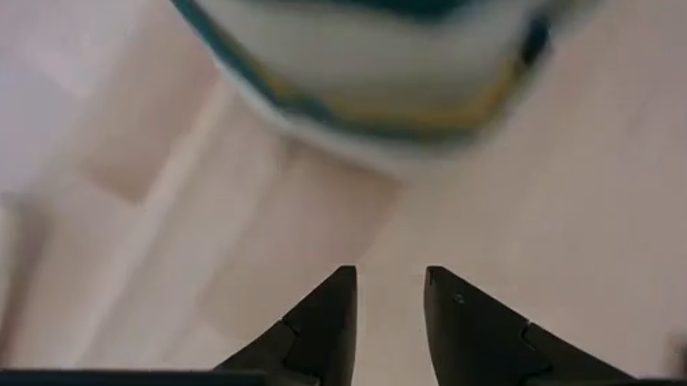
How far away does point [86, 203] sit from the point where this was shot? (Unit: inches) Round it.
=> I'd estimate 8 in.
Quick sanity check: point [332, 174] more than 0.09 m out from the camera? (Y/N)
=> Y
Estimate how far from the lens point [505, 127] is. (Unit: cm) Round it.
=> 20 cm, roughly.
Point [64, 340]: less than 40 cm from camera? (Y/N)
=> Y
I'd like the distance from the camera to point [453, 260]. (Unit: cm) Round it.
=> 19 cm or so.
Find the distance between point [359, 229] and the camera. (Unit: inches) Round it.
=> Somewhere near 8 in.
